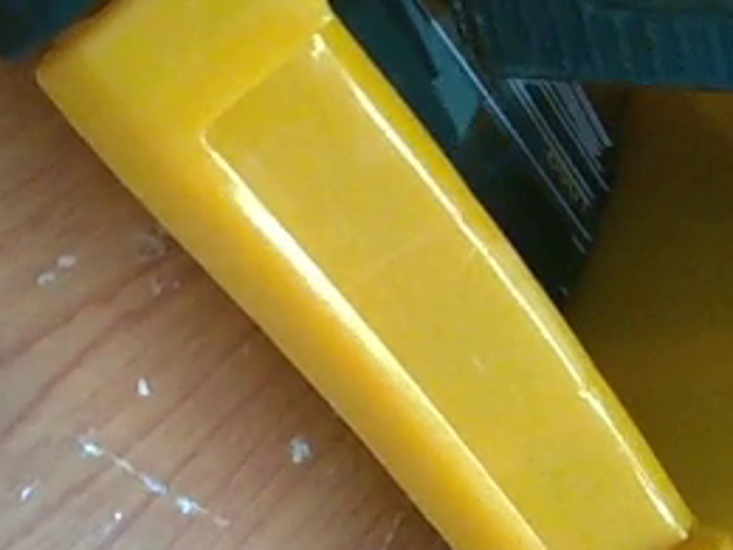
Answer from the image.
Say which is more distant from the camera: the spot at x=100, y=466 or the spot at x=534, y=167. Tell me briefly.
The spot at x=534, y=167.
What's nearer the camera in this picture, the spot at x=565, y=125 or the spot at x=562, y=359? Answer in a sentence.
The spot at x=562, y=359 is closest.
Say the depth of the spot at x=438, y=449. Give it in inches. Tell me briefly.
Depth: 4.9 inches.
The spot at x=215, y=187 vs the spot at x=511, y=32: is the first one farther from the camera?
no
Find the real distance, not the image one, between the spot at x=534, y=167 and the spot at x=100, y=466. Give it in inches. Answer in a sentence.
They're about 4.3 inches apart.
